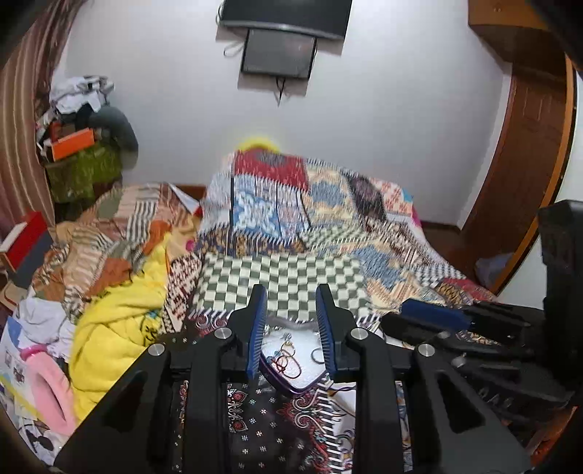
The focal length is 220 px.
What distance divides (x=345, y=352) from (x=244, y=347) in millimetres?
38

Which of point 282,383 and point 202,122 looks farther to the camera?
point 202,122

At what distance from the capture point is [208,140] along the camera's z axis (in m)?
1.28

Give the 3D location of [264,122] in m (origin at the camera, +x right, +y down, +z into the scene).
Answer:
(-0.175, -0.696, 1.263)

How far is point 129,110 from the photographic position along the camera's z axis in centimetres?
101.0

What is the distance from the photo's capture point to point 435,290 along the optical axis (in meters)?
0.40

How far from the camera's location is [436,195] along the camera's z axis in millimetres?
1739

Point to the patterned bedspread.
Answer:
(276, 430)

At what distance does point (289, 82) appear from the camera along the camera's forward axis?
3.678ft

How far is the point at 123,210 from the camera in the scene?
703mm

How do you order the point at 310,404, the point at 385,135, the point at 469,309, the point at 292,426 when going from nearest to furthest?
the point at 469,309 → the point at 292,426 → the point at 310,404 → the point at 385,135

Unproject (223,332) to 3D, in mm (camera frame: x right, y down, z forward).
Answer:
(-27, 38, 79)

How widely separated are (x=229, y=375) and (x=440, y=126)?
1.96 m

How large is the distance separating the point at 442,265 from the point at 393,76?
1290 millimetres

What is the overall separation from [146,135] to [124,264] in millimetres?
1107

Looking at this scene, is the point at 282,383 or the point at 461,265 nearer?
the point at 282,383

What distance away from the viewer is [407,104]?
123.3cm

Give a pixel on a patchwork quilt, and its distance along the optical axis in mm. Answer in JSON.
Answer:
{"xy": [328, 204], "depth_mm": 669}

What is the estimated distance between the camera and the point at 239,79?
106.8cm
